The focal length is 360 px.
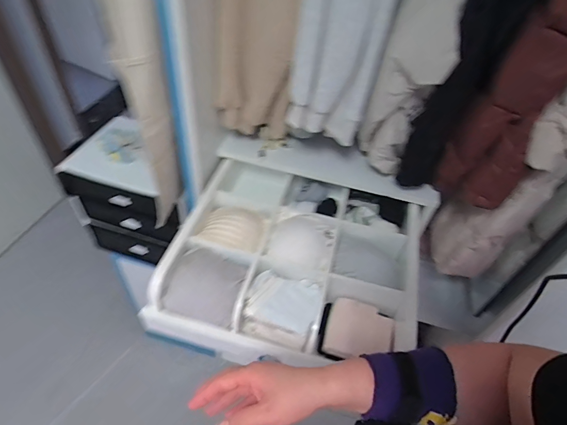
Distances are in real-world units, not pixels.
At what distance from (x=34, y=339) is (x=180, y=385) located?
66.1cm

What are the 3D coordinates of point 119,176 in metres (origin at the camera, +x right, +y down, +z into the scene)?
(-0.401, -0.089, 0.885)

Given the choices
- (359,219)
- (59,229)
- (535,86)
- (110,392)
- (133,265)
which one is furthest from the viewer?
(59,229)

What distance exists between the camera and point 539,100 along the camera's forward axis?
56.7cm

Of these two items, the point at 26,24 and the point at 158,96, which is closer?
the point at 158,96

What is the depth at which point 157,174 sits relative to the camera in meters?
0.704

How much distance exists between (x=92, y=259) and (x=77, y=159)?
0.972 m

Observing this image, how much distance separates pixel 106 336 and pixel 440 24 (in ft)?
5.742

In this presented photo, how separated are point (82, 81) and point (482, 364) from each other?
2.548m

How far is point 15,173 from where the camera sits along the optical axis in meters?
1.643

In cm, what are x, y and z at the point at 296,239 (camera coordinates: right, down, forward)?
(2.7, 5.4, 71.7)

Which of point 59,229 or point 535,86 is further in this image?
point 59,229

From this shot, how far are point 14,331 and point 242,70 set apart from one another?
5.247ft

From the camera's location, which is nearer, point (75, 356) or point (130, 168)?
point (130, 168)

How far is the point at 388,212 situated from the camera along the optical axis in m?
0.788

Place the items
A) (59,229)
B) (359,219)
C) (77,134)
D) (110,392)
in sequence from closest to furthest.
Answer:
(359,219), (110,392), (59,229), (77,134)

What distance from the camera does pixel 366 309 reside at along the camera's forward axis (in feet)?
2.157

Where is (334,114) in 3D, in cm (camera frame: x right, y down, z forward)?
(9.2, -17.9, 66.0)

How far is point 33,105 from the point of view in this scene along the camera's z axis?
5.546 feet

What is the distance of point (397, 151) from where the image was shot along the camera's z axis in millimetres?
741

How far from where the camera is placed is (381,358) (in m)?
0.401

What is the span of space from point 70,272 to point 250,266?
140.8 cm

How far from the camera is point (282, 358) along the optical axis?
61.7 centimetres
